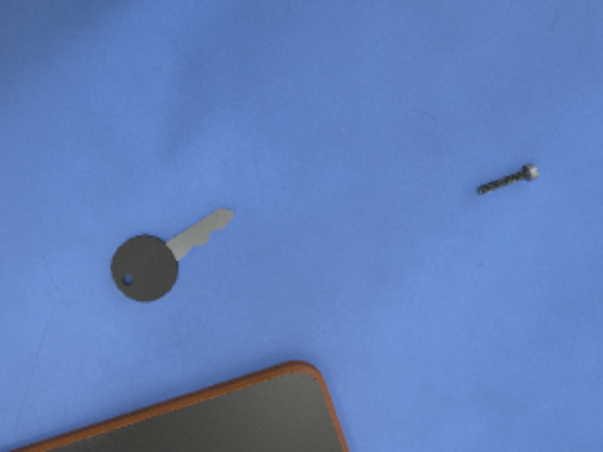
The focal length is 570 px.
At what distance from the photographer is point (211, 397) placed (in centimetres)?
19.6

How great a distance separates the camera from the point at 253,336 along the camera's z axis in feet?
0.667

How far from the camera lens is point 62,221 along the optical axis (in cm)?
19.0

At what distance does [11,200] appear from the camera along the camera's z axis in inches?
7.34

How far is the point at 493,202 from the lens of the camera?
0.208 meters

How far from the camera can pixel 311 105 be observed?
0.644 ft

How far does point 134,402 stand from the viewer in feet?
0.659
